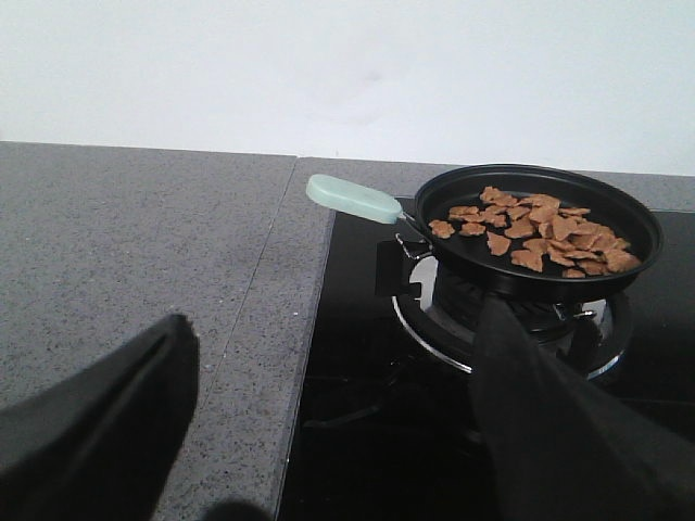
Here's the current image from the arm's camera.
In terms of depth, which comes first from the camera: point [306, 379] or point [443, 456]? point [443, 456]
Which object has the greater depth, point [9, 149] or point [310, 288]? point [9, 149]
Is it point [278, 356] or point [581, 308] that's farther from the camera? point [278, 356]
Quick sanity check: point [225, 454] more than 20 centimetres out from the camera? yes
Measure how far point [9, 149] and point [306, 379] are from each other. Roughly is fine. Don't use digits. fifty-five centimetres
